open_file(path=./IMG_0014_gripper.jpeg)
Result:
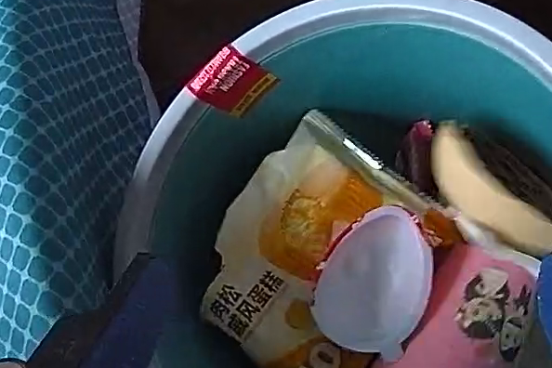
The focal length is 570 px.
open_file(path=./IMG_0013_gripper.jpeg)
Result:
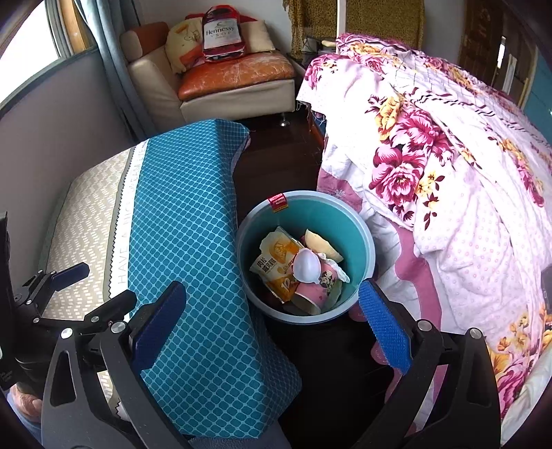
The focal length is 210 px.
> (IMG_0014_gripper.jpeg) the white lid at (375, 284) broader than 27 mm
yes
